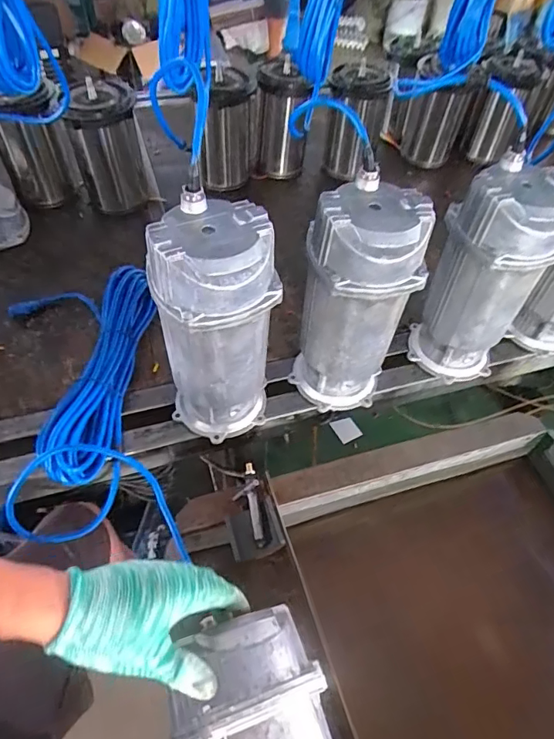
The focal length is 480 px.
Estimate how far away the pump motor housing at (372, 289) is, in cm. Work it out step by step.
Edges: (377, 167), (345, 410)
Actual size ≈ 31.4 cm
Size in the image = √((377 - 345)² + (410 - 167)²) = 245 px
Depth = focal length · actual size / size in the image = 480 · 31.4 / 245 = 61.5 cm
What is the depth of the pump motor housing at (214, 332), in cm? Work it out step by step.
Edges: (183, 191), (220, 443)
Actual size ≈ 30.0 cm
Size in the image = √((220 - 183)² + (443 - 191)²) = 255 px
Depth = focal length · actual size / size in the image = 480 · 30.0 / 255 = 56.5 cm
